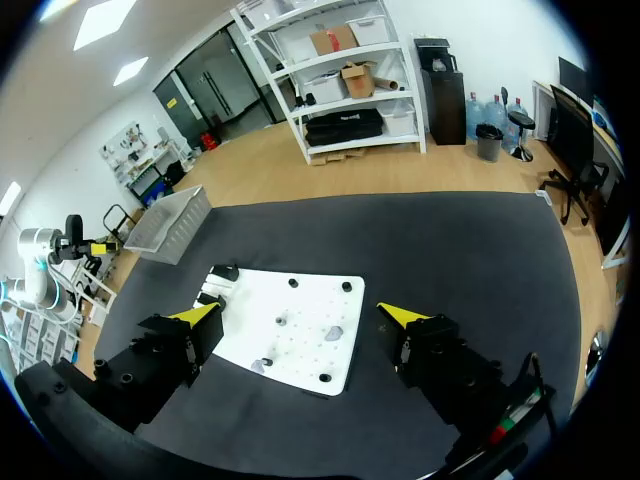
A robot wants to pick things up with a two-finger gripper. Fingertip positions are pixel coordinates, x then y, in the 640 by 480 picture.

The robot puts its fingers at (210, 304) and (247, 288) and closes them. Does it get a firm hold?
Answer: No

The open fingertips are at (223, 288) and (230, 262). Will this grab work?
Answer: Yes

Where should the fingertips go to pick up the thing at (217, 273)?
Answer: [[224, 286], [230, 264]]

